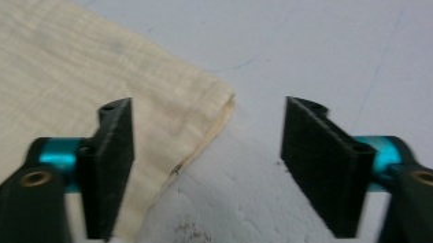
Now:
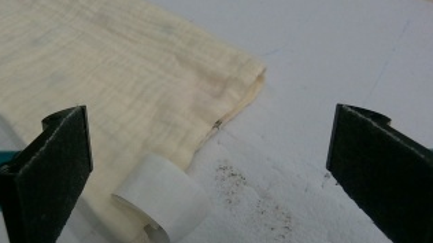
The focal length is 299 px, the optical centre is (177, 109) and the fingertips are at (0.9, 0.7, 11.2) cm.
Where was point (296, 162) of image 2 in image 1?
[273, 211]
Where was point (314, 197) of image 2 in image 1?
out of view
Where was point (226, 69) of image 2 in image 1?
[186, 97]
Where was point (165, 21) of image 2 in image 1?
[113, 38]
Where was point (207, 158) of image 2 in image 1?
[165, 214]
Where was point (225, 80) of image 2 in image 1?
[184, 112]
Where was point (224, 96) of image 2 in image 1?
[183, 134]
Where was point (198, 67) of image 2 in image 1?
[152, 96]
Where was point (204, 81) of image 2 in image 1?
[161, 114]
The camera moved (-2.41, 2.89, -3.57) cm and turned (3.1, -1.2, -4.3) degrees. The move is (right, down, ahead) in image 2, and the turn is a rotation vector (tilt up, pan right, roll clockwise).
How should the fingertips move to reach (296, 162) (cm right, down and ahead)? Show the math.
Match in image 1: (273, 211)
Lens distortion: small
Without the rotation = (273, 211) rotated by (-3.1, 1.2, 4.3) degrees = (273, 238)
Shift in y = 238 − 162 = 76 px
Pixels from centre = 238 − 109 = 129 px
Depth = (focal length × move down − pixels from centre × move ahead) ÷ shift = (299 × 2.89 − 129 × (-3.57)) ÷ 76 = (864.11 − (-460.53)) ÷ 76 = 1324.64 ÷ 76 = 17.4 cm
Right of the camera = (x − centre x) × depth ÷ focal length = (296 − 177) × 17.4 ÷ 299 = 6.9 cm
Down from the camera = (y − centre y) × depth ÷ focal length = (162 − 109) × 17.4 ÷ 299 = 3.1 cm
From the fingertips = (right, down, depth) − fingertips = (6.9, 3.1, 17.4) − (0.9, 0.7, 11.2) = (6.0, 2.4, 6.2) cm
Would closing now pinch that exact spot? no
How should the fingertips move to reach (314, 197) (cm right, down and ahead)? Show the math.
Match in image 1: out of view, so can't triangulate
Depth ≈ 15.9 cm
Right of the camera = (x − centre x) × depth ÷ focal length = (314 − 177) × 15.9 ÷ 299 = 7.3 cm
Down from the camera = (y − centre y) × depth ÷ focal length = (197 − 109) × 15.9 ÷ 299 = 4.7 cm
From the fingertips = (right, down, depth) − fingertips = (7.3, 4.7, 15.9) − (0.9, 0.7, 11.2) = (6.4, 4.0, 4.7) cm
Would closing now pinch that exact spot? no
